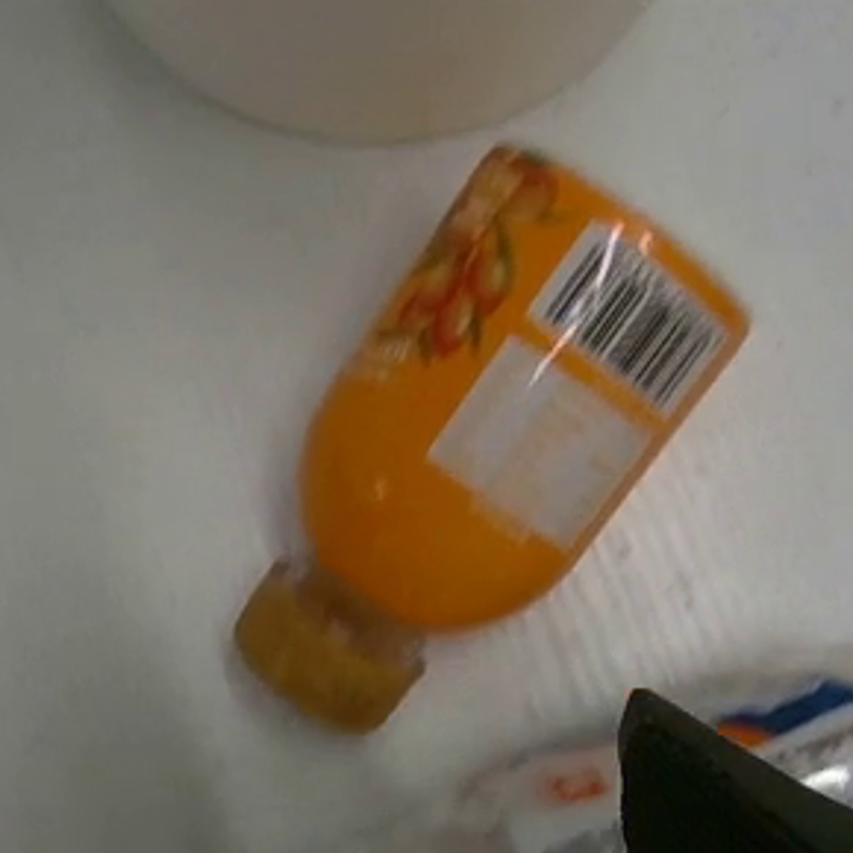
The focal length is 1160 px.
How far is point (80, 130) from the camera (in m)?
0.282
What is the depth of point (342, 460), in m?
0.222
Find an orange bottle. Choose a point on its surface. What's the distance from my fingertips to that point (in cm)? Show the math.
Where the fingertips would meet: pixel (293, 716), depth ~ 14.9 cm
Orange bottle: pixel (554, 333), depth ~ 20.4 cm
Forward = object depth - fingertip depth = 20.4 - 14.9 = 5.5 cm
Right of the fingertips ~ 4.4 cm
Down from the fingertips ~ -6.2 cm
Total distance = sqrt(forward**2 + right**2 + down**2) = sqrt(5.5**2 + 4.4**2 + (-6.2)**2) = 9.4 cm
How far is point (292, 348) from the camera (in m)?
0.278
